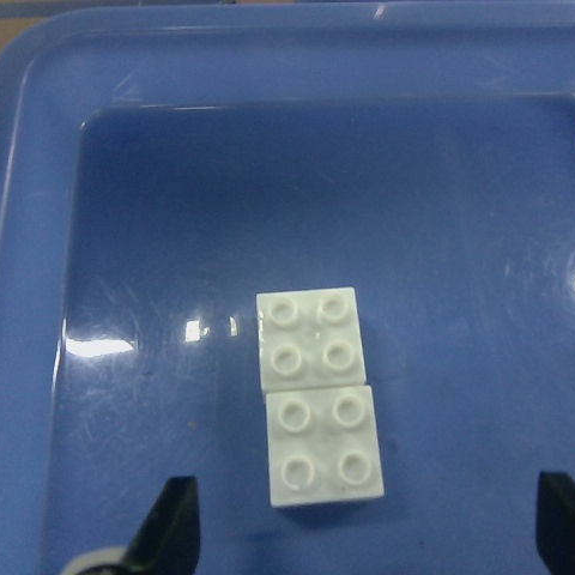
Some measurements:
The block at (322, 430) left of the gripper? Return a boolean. true
